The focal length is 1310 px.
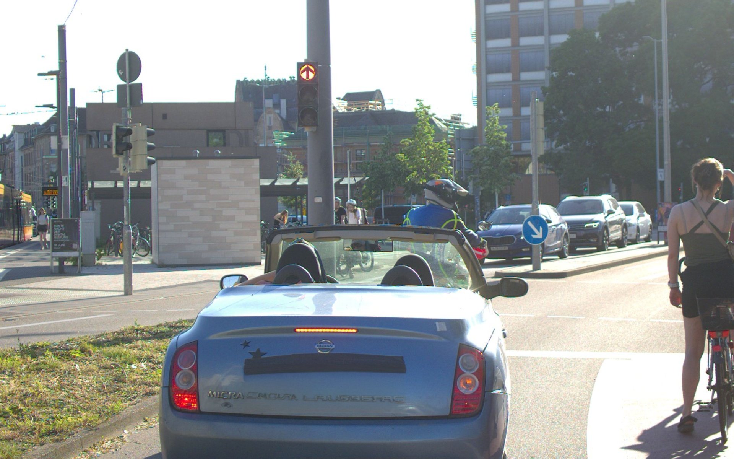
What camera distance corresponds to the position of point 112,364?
11.3 m

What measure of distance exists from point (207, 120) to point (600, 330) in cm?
5768

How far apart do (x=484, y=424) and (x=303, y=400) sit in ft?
2.68

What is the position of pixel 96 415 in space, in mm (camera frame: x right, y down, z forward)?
(-1821, 1284, 8899)

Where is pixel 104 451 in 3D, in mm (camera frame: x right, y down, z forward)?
(-1606, 1392, 8101)

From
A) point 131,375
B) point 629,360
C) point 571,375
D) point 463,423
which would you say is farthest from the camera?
point 629,360

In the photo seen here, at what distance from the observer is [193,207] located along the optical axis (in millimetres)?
34534

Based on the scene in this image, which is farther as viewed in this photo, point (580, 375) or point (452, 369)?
point (580, 375)

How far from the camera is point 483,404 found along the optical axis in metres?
5.75

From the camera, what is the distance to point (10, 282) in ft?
90.8

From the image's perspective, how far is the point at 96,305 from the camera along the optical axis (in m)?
22.1

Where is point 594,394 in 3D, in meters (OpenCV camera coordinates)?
(1.88, 1.38, 10.71)

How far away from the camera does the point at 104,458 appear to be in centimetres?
781

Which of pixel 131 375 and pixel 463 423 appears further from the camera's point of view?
pixel 131 375

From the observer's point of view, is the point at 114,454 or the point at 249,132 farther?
the point at 249,132

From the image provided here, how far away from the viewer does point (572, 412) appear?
9820 mm

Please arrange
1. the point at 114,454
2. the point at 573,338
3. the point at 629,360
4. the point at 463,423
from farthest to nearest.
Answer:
the point at 573,338 > the point at 629,360 > the point at 114,454 > the point at 463,423

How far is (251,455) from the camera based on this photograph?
5.72 meters

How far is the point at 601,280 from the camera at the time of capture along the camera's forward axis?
24.7 meters

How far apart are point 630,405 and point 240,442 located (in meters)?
5.08

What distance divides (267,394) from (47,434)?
3.01 metres

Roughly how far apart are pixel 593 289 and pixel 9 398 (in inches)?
594

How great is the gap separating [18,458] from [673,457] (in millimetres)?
3884
